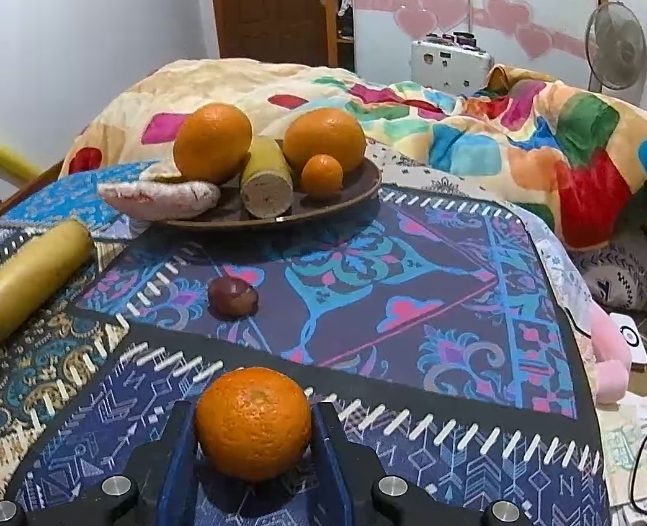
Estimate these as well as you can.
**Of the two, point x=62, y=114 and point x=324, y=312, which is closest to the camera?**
point x=324, y=312

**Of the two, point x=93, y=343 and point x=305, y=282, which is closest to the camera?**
point x=93, y=343

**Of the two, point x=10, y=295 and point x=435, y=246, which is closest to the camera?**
point x=10, y=295

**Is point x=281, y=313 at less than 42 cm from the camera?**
yep

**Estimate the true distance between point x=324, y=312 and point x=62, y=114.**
167.1 cm

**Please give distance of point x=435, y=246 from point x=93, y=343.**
20.9 cm

